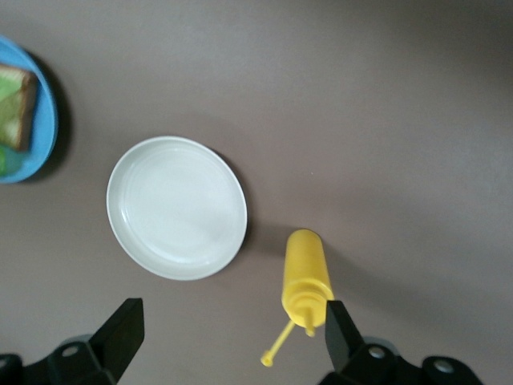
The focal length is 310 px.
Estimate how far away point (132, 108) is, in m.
0.417
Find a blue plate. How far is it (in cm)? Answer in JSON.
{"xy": [43, 135], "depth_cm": 43.9}
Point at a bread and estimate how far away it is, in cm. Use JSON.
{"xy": [18, 83], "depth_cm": 40.8}
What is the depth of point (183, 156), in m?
0.411
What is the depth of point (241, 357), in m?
0.484
